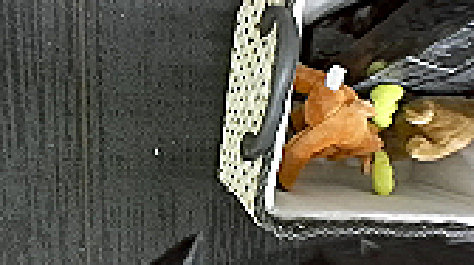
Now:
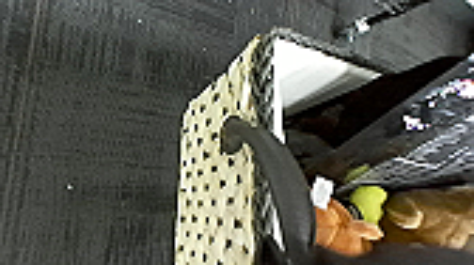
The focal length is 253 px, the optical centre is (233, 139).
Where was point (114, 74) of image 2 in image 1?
out of view
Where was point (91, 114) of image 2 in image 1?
[170, 47]
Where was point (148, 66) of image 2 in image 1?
out of view
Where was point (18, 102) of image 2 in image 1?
[76, 38]
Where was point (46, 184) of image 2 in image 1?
[128, 149]
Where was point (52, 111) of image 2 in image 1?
[120, 46]
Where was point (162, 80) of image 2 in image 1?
out of view
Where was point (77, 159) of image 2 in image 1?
[161, 113]
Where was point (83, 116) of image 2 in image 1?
[160, 52]
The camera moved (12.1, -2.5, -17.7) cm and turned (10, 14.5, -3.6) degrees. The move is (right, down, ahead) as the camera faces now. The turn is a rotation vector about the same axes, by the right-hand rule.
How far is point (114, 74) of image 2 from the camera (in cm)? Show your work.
Same point in image 1: out of view, so can't triangulate
Depth by eye ≈ 54.7 cm
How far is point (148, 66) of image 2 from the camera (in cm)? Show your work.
Same point in image 1: out of view, so can't triangulate
Depth by eye ≈ 58.5 cm
